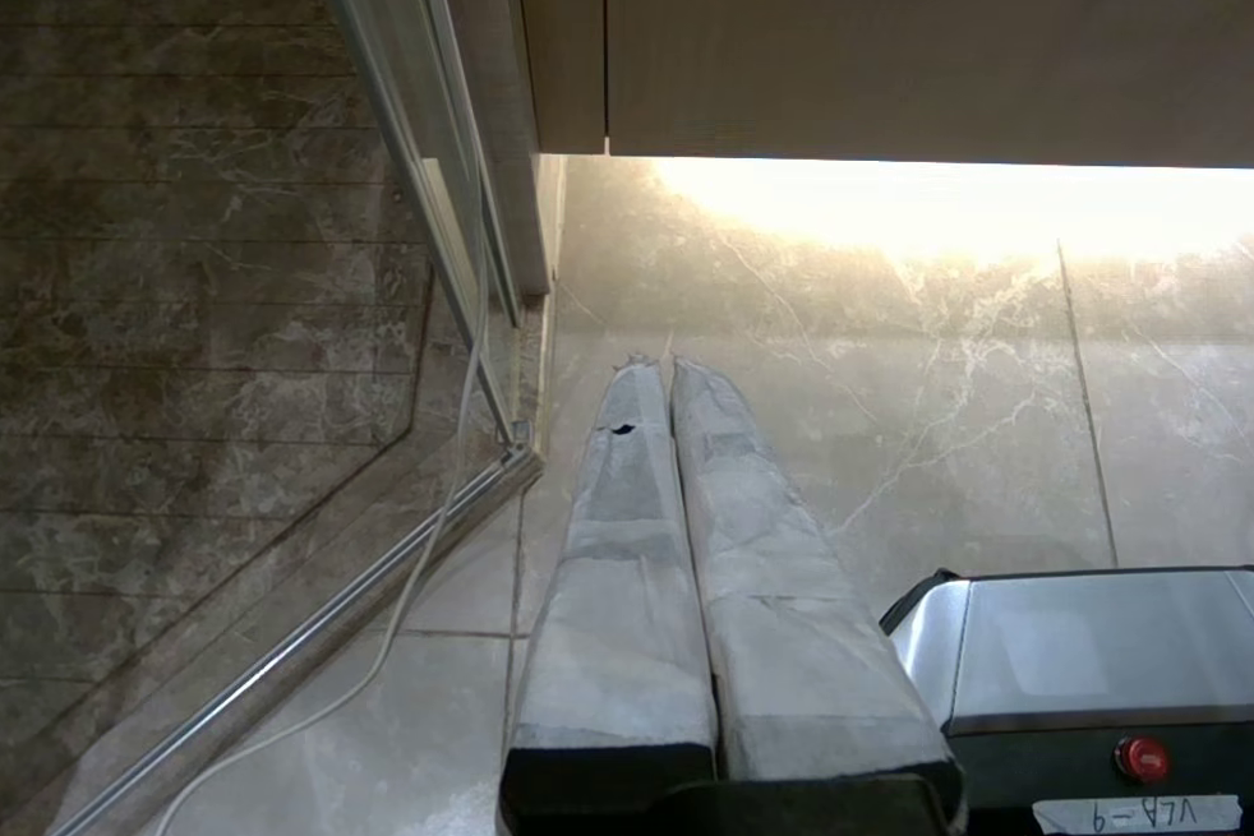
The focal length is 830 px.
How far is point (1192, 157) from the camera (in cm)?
69.6
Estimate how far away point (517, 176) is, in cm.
67.1
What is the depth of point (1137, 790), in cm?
51.7
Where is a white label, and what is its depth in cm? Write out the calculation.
Location: (1123, 816)
Opposite edges: (1036, 820), (1240, 813)
Span in pixels = sqrt((1240 - 1036)**2 + (820 - 813)**2) = 204 px
Physical span ~ 12.8 cm
Distance from the camera = focal length * physical span / span in pixels = 830 * 12.8 / 204 = 52.1 cm
